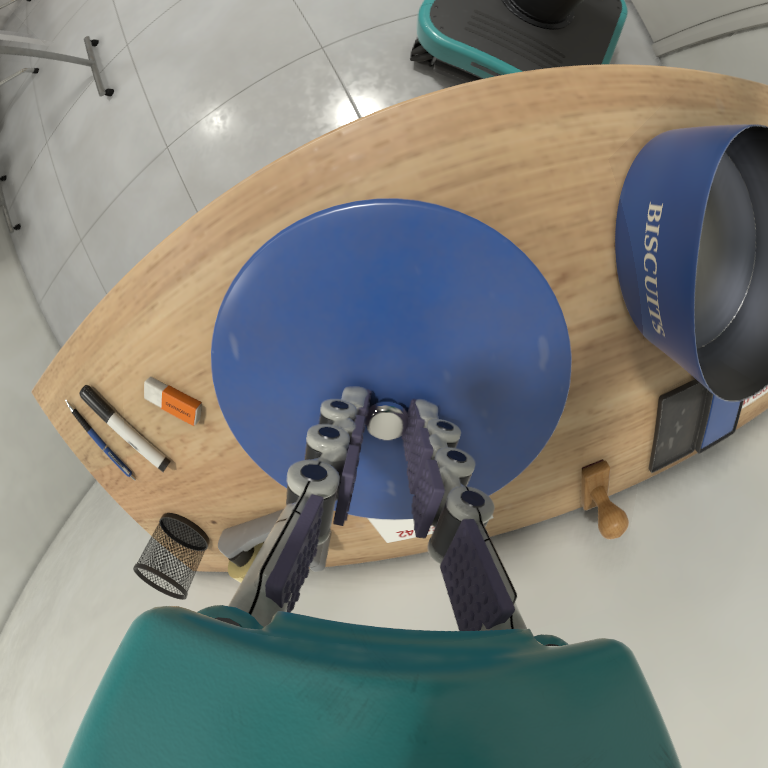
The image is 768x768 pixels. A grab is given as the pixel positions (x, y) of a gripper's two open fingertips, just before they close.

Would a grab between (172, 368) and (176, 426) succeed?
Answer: Yes

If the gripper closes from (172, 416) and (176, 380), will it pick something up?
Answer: Yes

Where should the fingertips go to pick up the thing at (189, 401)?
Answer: [[163, 414], [191, 381]]

